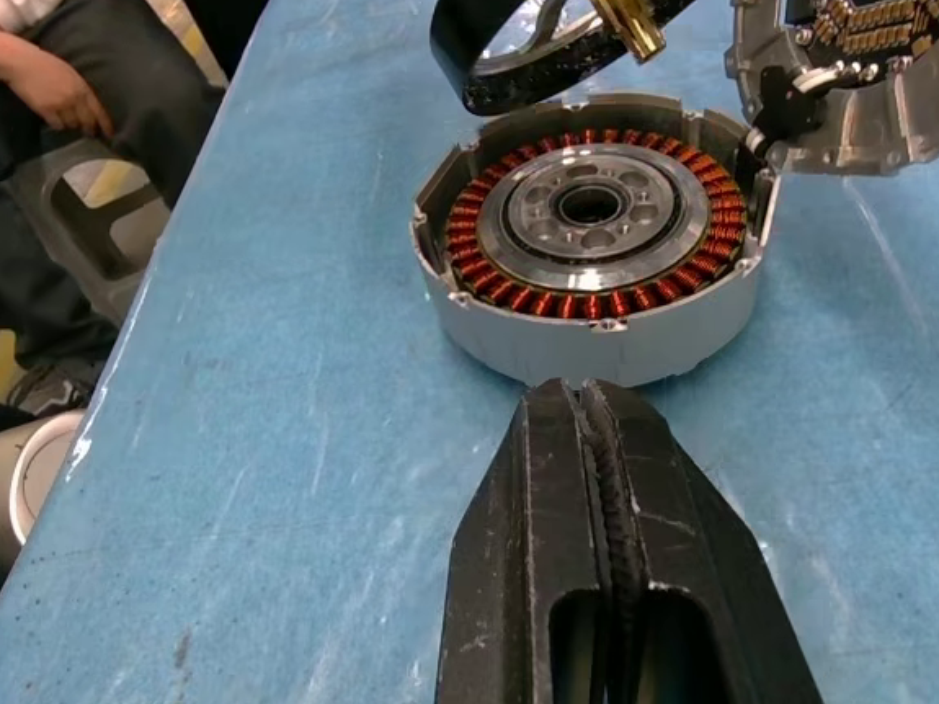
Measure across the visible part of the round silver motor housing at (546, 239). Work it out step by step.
Actual size ~ 8.6 cm
Edge pixels: (413, 239), (766, 239)
Size in the image = 766 - 413 = 353 px
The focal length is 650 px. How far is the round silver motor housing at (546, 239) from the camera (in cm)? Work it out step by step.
Distance from the camera = focal length * actual size / size in the image = 650 * 8.6 / 353 = 15.8 cm
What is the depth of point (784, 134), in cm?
15.3
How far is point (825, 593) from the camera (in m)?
0.133
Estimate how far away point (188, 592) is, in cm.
15.9
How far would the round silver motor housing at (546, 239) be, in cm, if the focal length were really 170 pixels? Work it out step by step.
Distance from the camera = focal length * actual size / size in the image = 170 * 8.6 / 353 = 4.1 cm
